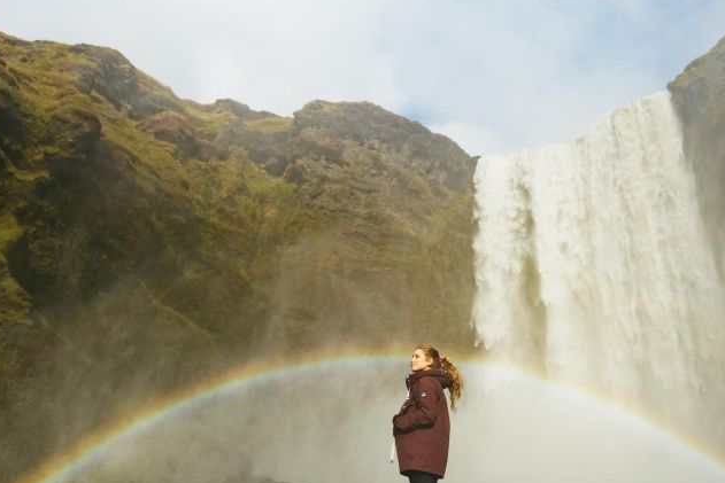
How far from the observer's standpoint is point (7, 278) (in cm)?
3418

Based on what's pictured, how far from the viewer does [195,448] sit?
30404 millimetres

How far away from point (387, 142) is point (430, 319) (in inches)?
782

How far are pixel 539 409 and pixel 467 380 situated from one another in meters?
6.16

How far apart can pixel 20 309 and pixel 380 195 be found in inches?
1131

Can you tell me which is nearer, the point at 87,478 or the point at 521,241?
the point at 87,478

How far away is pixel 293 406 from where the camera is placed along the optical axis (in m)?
43.8

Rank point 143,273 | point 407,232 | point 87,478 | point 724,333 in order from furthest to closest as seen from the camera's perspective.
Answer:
1. point 407,232
2. point 143,273
3. point 724,333
4. point 87,478

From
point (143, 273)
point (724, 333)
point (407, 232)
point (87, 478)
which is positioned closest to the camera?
point (87, 478)

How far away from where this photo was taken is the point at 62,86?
165 ft

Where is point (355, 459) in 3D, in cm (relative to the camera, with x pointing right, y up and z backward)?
(-45, -1485, -4362)

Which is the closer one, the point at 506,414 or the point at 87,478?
the point at 87,478

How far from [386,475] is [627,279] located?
796 inches

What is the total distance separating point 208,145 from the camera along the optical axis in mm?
57212

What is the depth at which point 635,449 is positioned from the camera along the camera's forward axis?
3557 centimetres

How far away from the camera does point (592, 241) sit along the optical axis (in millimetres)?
41970

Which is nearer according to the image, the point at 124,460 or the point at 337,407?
the point at 124,460

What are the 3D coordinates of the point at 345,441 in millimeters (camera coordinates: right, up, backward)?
(-1161, -13780, -44318)

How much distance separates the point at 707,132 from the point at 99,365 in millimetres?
37756

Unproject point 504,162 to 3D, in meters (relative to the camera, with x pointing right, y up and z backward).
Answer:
(11.68, 6.44, -53.10)

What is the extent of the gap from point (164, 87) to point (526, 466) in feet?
172

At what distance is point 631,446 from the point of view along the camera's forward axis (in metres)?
35.9

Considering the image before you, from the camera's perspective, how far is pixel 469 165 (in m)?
57.3
